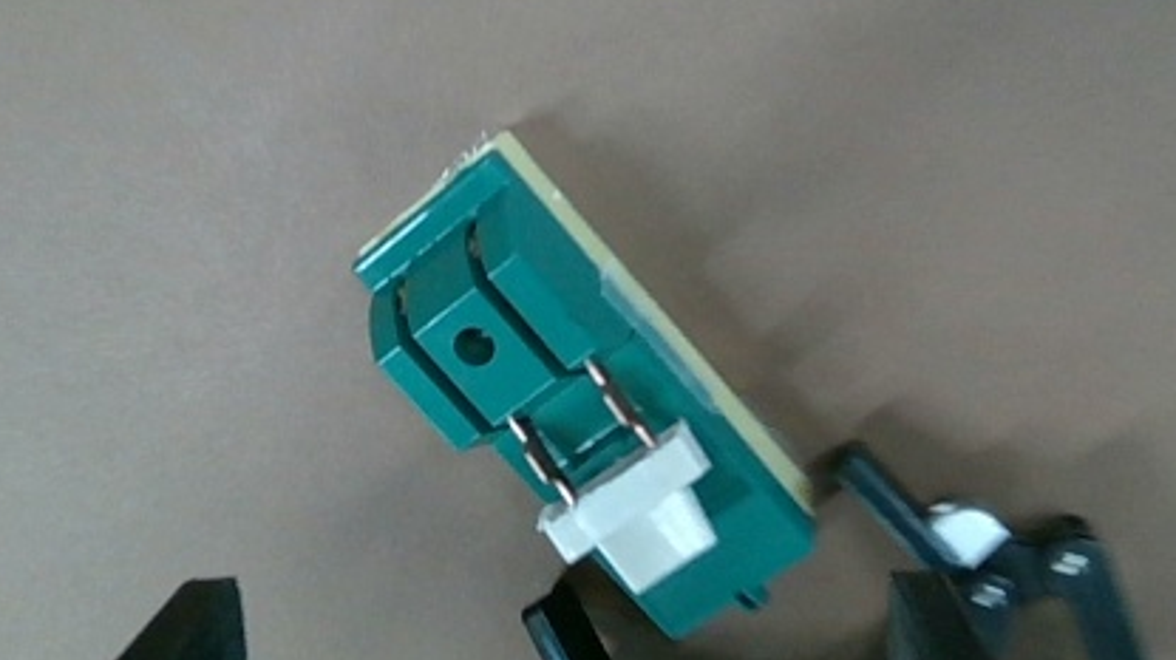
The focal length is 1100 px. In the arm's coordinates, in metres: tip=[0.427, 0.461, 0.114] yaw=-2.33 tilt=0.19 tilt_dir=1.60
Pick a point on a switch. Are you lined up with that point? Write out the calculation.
Switch: at (579, 389)
Spot straight below the gripper: (638, 373)
Gap right in the picture ≈ -0.013 m
Gap up in the picture ≈ -0.002 m
Picture right, in the arm's axes = (cos(yaw), sin(yaw)) = (cos(-2.33), sin(-2.33)) = (-0.688, -0.725)
Picture up, in the arm's axes = (-sin(yaw), cos(yaw)) = (0.725, -0.688)
Move = gap right * picture right + gap up * picture up = -0.013 * (-0.688, -0.725) + (-0.002) * (0.725, -0.688) = (0.007, 0.011) m
Goal = tip + move = (0.427, 0.461) + (0.007, 0.011) = (0.434, 0.472) m
Length of the move = sqrt(0.007^2 + 0.011^2) = 0.013 m
Lined up (within 0.02 m)? 0.013 < 0.02, so yes
